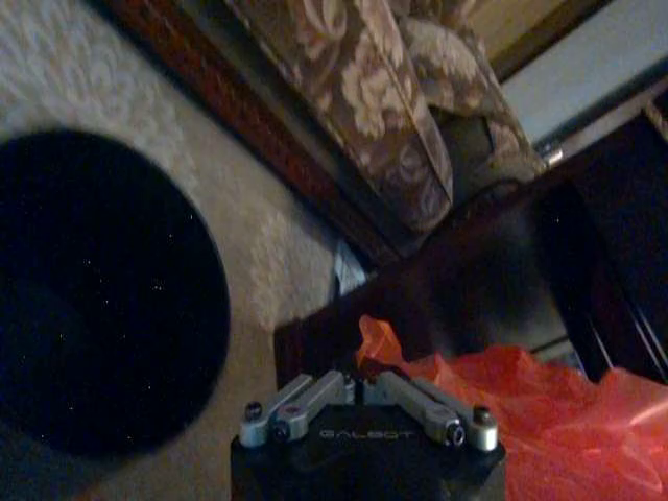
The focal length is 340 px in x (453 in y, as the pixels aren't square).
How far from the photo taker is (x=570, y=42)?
7.543 feet

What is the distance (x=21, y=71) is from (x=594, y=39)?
111.95 inches

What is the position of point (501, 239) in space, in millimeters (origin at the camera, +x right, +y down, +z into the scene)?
(305, -21, 636)

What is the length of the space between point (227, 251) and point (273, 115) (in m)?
0.278

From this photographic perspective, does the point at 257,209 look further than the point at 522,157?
No

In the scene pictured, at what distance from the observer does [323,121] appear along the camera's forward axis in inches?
30.24

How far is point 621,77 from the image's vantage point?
201.3 cm

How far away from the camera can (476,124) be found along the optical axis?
47.63 inches

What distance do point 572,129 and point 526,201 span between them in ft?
6.295

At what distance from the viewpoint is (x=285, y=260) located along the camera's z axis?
97.1 cm

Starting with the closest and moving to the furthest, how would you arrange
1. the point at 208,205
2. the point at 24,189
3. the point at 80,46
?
1. the point at 24,189
2. the point at 80,46
3. the point at 208,205

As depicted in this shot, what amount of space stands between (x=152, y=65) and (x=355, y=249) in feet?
2.875

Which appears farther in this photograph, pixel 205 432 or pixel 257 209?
pixel 257 209

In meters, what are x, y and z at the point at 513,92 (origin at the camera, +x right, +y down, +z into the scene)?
(1.277, -0.892, 2.480)

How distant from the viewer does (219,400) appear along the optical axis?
24.71 inches

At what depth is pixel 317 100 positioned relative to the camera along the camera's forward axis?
718mm

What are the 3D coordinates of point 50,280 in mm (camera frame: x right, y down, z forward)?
(-334, 22, 391)

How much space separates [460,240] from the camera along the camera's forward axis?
66.1 centimetres

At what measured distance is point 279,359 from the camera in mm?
794

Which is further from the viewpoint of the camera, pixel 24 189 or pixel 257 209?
pixel 257 209

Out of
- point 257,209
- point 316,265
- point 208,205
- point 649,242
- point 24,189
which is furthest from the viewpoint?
point 316,265

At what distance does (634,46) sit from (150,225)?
271.3 cm

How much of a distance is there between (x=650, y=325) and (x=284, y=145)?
78.3 cm
